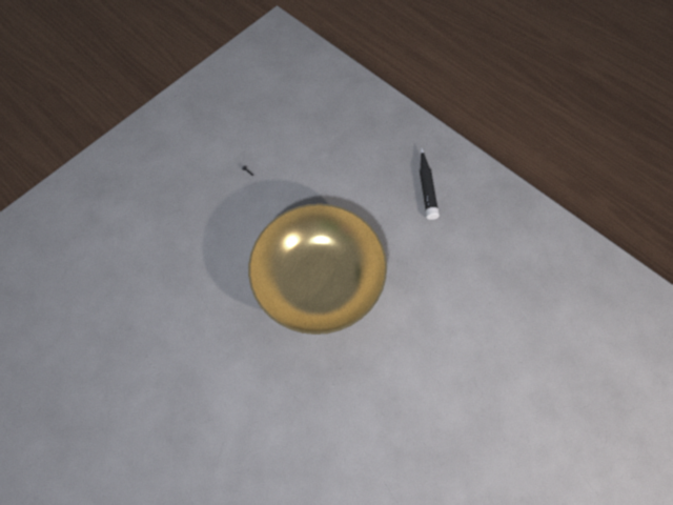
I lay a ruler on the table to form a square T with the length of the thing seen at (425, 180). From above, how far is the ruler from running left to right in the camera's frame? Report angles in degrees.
3 degrees
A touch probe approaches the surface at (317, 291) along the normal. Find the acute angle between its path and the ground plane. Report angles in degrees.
90 degrees
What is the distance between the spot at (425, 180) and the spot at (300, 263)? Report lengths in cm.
21.0 cm
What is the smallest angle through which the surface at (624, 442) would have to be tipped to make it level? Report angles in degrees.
0 degrees
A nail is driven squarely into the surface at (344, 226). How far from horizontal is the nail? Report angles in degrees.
36 degrees
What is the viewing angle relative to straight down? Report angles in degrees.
22 degrees
